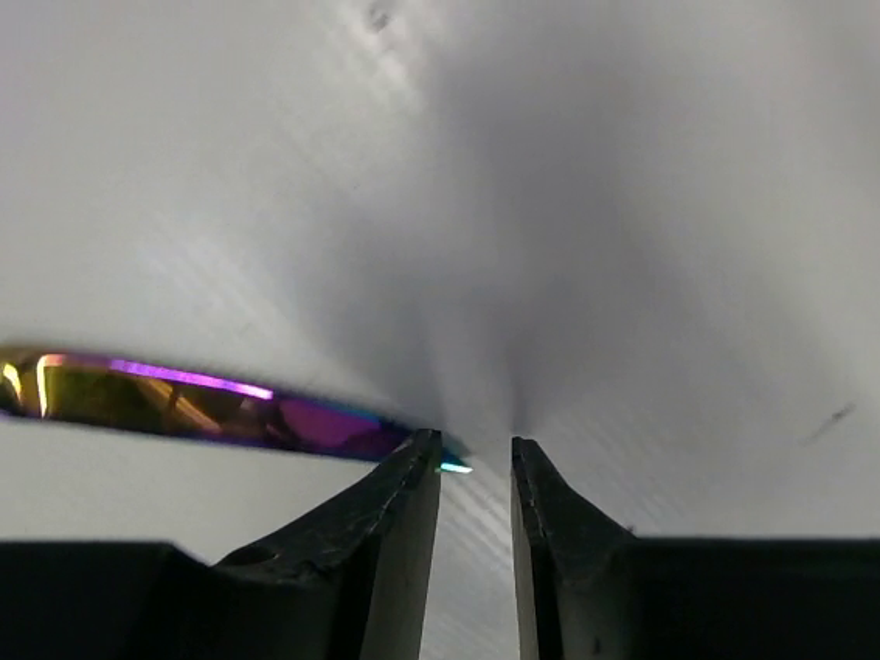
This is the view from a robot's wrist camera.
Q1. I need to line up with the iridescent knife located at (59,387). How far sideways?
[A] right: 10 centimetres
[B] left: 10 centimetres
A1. [B] left: 10 centimetres

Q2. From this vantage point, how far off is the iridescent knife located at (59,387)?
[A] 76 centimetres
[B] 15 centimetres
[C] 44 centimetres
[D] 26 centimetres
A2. [B] 15 centimetres

